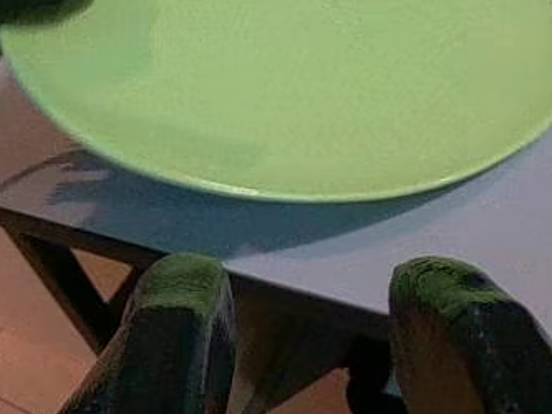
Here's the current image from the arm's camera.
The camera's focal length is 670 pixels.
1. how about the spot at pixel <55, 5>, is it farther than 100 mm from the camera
Yes.
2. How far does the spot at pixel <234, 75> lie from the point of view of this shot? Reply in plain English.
Close to 256 mm.
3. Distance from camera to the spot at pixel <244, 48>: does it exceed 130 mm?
Yes.
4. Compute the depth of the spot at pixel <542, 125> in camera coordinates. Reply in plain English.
About 240 mm.
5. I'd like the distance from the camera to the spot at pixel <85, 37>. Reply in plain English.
The camera is 243 mm from the spot at pixel <85, 37>.
